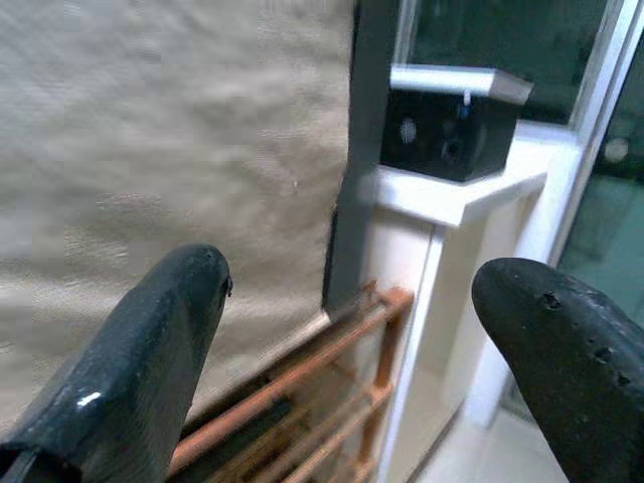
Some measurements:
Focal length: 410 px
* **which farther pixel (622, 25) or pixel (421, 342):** pixel (622, 25)
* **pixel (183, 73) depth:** 0.251 m
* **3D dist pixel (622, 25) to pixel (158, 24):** 0.957 m
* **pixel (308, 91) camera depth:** 0.339 m
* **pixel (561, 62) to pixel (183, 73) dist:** 0.942 m
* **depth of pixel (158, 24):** 0.231 m
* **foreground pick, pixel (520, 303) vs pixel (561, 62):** pixel (520, 303)
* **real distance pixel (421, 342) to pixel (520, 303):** 0.613 m
